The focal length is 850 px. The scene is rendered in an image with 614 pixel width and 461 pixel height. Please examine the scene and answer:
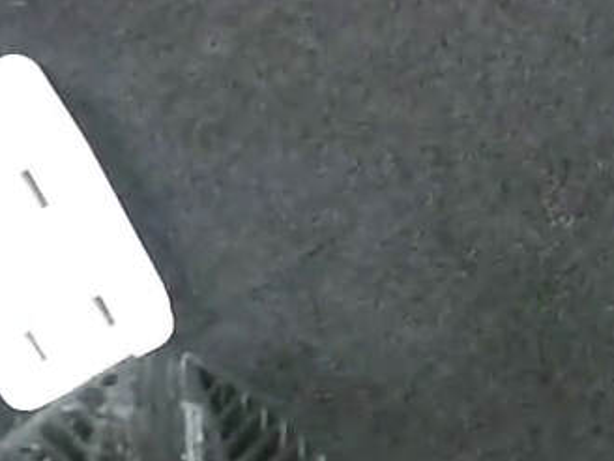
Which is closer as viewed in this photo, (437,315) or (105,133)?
(105,133)

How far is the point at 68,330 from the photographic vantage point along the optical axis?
0.131 m

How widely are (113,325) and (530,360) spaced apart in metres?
0.085

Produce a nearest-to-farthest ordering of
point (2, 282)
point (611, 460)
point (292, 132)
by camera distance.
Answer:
point (2, 282)
point (292, 132)
point (611, 460)

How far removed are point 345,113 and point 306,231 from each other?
0.022 m

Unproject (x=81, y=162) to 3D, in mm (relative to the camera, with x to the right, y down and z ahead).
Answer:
(-36, -11, 135)

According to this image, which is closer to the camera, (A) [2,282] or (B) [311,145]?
(A) [2,282]

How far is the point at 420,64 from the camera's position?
155 mm

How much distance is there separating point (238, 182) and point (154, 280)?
0.082 ft

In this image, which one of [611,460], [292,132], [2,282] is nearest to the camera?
[2,282]

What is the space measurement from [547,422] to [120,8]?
11.5cm

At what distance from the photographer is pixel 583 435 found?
0.587ft

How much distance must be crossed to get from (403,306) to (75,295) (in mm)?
63

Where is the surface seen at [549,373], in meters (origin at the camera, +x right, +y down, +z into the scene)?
(0.048, 0.029, 0.174)

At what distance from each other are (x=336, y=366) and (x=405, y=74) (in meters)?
0.055

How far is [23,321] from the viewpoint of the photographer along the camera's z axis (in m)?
0.130

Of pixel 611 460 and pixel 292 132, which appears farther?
pixel 611 460

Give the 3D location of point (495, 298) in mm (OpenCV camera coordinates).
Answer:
(36, 13, 168)

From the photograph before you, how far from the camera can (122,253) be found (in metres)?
0.134

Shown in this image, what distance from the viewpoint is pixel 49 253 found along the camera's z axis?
0.431 ft

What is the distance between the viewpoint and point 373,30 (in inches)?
5.96

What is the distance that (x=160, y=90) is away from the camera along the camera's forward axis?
0.468 feet

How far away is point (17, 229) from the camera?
131 millimetres
